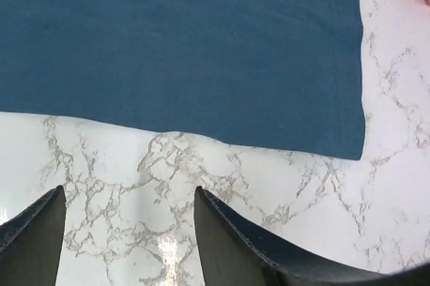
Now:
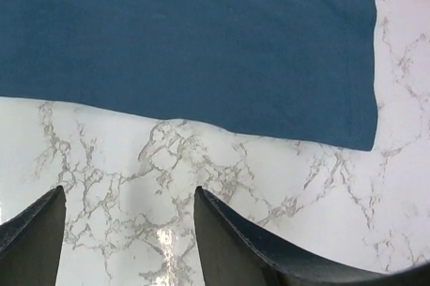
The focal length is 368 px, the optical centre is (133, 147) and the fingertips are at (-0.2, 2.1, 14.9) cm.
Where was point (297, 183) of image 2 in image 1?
[289, 191]
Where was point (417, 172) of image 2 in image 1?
[405, 179]
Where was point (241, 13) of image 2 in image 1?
[234, 31]
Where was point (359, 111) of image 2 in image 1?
[347, 122]
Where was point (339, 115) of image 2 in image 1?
[328, 126]
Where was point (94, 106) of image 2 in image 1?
[95, 120]
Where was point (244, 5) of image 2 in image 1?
[237, 23]
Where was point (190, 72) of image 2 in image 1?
[186, 87]
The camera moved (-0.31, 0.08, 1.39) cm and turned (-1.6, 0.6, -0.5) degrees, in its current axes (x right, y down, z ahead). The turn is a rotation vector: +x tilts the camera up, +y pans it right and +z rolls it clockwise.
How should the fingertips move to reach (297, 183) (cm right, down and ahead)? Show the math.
Match in image 1: (289, 191)
Lens distortion: small
Without the rotation = (289, 191) rotated by (1.6, -0.6, 0.5) degrees = (284, 182)
Shift in x = 284 − 297 = -13 px
Pixels from centre = 284 − 133 = 151 px
Depth = (focal length × move right − pixels from centre × move ahead) ÷ shift = (368 × (-0.31) − 151 × 1.39) ÷ (-13) = (-114.08 − 209.89) ÷ (-13) = -323.97 ÷ (-13) = 24.9 cm
Right of the camera = (x − centre x) × depth ÷ focal length = (297 − 133) × 24.9 ÷ 368 = 11.1 cm
Down from the camera = (y − centre y) × depth ÷ focal length = (183 − 147) × 24.9 ÷ 368 = 2.4 cm
Offset = (right, down, depth) − fingertips = (11.1, 2.4, 24.9) − (-0.2, 2.1, 14.9) = (11.3, 0.3, 10.0) cm
Is that point where the fingertips would close? no
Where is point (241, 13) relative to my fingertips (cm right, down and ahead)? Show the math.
Match in image 1: (234, 31)
Lens distortion: small
Without the rotation = (234, 31) rotated by (1.6, -0.6, 0.5) degrees = (232, 21)
Shift in x = 232 − 241 = -9 px, too small to triangulate
Depth by eye ≈ 27.5 cm
Right of the camera ≈ 8.2 cm
Down from the camera ≈ -10.1 cm
Offset = (right, down, depth) − fingertips = (8.2, -10.1, 27.5) − (-0.2, 2.1, 14.9) = (8.4, -12.2, 12.6) cm
Is that point where the fingertips would close? no
